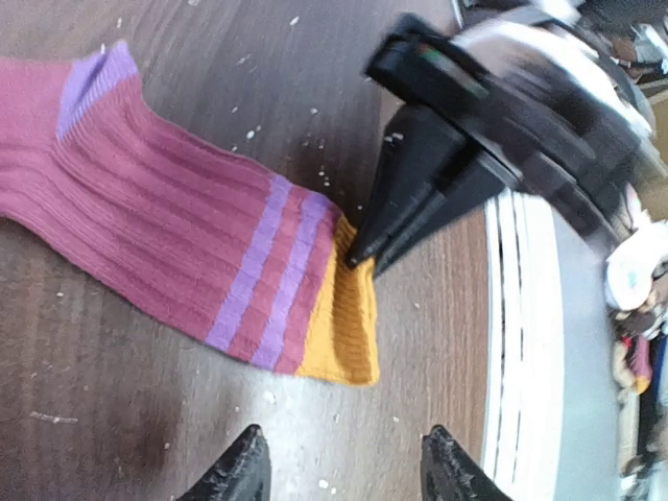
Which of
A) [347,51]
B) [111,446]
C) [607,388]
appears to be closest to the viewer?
[111,446]

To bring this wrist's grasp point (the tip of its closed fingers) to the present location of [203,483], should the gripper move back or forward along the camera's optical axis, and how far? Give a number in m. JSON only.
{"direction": "back", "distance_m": 0.033}

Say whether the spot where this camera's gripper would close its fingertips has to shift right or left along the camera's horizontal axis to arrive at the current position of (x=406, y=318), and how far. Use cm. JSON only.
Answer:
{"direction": "right", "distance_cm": 3.4}

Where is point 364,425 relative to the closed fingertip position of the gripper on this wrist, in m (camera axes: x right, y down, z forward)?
(0.010, 0.028, 0.066)

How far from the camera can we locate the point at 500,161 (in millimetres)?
123

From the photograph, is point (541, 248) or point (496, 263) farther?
point (541, 248)

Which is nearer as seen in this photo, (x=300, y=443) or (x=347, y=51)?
(x=300, y=443)

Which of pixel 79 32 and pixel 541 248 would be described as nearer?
pixel 79 32

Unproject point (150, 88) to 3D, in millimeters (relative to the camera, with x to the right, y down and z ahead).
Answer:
(-90, -81, 134)

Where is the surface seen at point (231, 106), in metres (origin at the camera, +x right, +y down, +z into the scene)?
(-0.055, -0.076, 0.157)

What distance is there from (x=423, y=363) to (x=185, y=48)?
215 millimetres

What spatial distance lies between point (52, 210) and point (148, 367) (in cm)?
7.0

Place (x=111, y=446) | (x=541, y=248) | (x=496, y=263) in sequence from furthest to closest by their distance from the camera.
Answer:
(x=541, y=248), (x=496, y=263), (x=111, y=446)

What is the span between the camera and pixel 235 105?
6.23 inches

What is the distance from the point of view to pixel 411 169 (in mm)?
132

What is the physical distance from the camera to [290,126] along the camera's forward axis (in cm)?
17.4

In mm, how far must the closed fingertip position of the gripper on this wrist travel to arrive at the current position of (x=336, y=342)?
61

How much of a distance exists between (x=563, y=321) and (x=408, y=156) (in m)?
0.279

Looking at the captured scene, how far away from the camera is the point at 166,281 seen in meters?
0.121

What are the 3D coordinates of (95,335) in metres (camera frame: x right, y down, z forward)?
(-0.091, 0.027, 0.105)

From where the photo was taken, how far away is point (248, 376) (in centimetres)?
13.5

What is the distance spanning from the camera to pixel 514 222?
284 millimetres

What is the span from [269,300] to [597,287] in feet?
1.508

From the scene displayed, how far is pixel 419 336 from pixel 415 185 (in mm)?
93

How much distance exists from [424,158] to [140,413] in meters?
0.145

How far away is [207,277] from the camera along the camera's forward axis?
12.9cm

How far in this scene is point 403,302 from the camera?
0.190m
